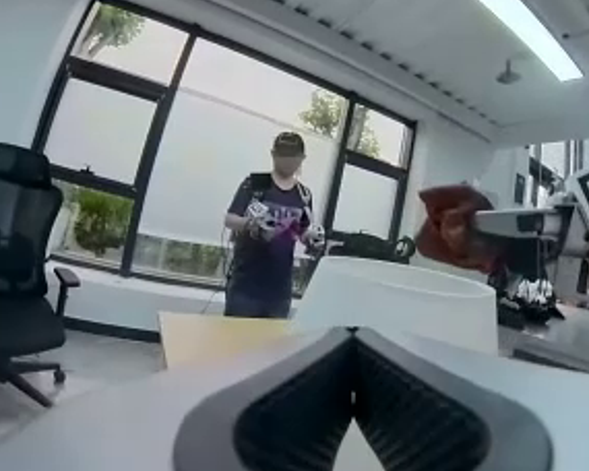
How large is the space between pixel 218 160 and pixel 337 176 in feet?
3.887

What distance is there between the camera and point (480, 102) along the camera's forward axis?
3.010 metres

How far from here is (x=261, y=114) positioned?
2.730m

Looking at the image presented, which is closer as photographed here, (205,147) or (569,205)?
(569,205)

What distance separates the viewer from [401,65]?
274.7cm

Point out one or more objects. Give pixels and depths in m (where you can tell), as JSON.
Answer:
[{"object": "person", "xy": [280, 238]}, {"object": "shade", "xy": [391, 302], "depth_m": 0.191}, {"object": "office chair", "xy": [1, 290]}]

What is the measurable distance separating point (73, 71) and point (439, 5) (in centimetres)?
292.6

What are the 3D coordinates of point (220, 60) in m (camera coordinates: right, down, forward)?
(-0.717, -1.534, 2.519)

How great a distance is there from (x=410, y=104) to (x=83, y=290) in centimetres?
346.0

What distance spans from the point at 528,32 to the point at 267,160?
2.305 metres

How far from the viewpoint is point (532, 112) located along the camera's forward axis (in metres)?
2.816

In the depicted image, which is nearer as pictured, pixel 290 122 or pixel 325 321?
pixel 325 321

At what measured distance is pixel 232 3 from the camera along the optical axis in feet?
6.855

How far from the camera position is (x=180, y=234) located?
261.8cm

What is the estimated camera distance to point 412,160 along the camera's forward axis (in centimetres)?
337.5

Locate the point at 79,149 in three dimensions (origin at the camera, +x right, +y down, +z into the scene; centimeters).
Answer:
(-172.5, -60.4, 222.7)

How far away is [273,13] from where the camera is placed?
87.30 inches

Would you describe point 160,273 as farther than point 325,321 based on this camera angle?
Yes
